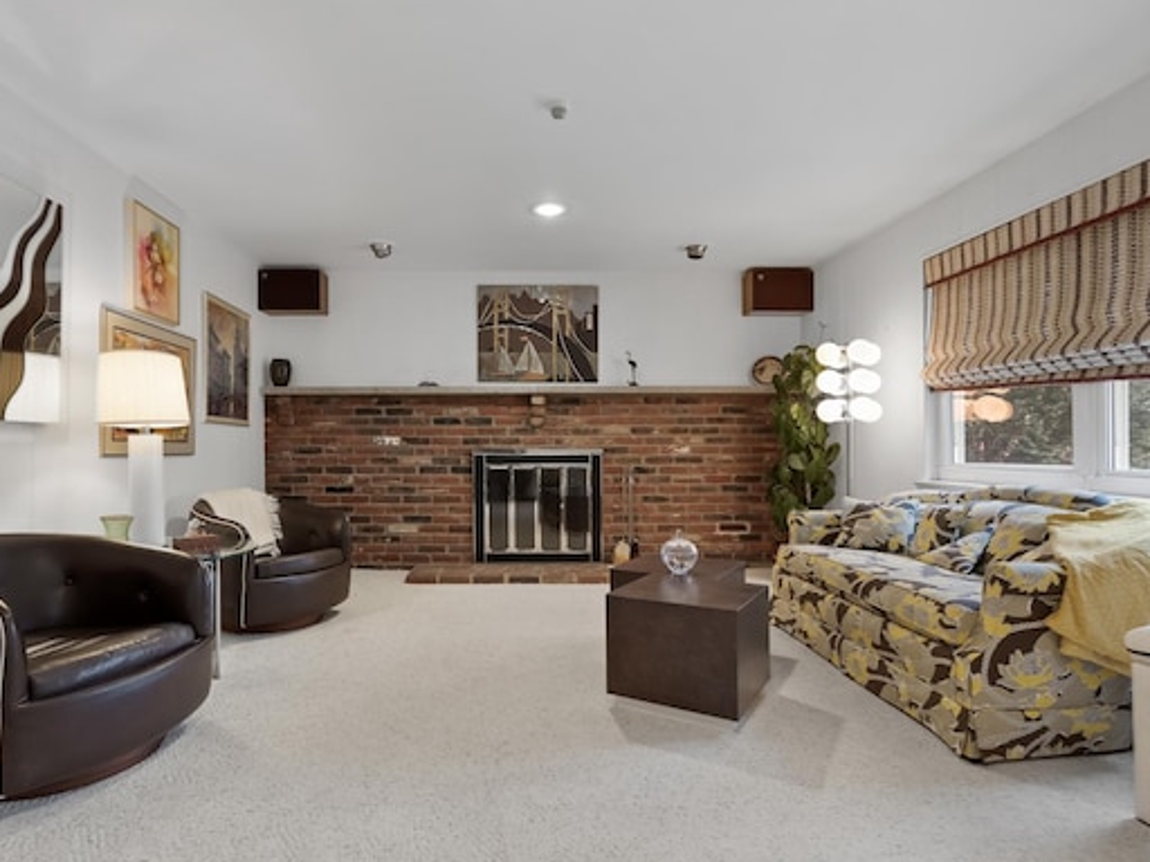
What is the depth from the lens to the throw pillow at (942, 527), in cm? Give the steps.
Edges: (910, 553), (967, 506)
Physical size parallel to the image plane ≈ 35.0 cm
Size in pixels = √((967 − 910)² + (553 − 506)²) = 74 px
Focal length ≈ 670 px
Distance from the camera = focal length × physical size / size in pixels = 670 × 35.0 / 74 = 316.9 cm
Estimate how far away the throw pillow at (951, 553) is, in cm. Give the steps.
Edges: (921, 561), (991, 530)
Physical size parallel to the image plane ≈ 32.9 cm
Size in pixels = √((991 − 921)² + (561 − 530)²) = 77 px
Distance from the camera = focal length × physical size / size in pixels = 670 × 32.9 / 77 = 286.3 cm
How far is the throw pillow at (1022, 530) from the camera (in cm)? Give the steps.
Edges: (987, 548), (1057, 511)
Physical size parallel to the image plane ≈ 30.9 cm
Size in pixels = √((1057 − 987)² + (548 − 511)²) = 79 px
Distance from the camera = focal length × physical size / size in pixels = 670 × 30.9 / 79 = 262.1 cm
